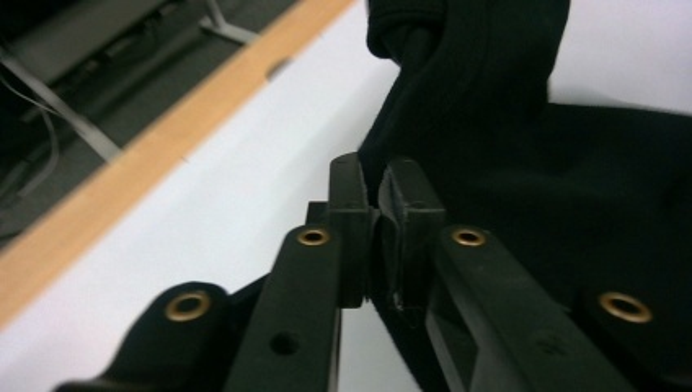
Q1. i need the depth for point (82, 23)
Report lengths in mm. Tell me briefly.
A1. Point (82, 23) has a depth from the camera of 1298 millimetres.

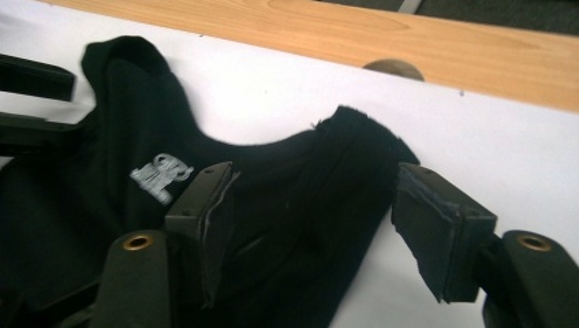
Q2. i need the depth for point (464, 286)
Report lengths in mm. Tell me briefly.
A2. Point (464, 286) has a depth from the camera of 71 millimetres.

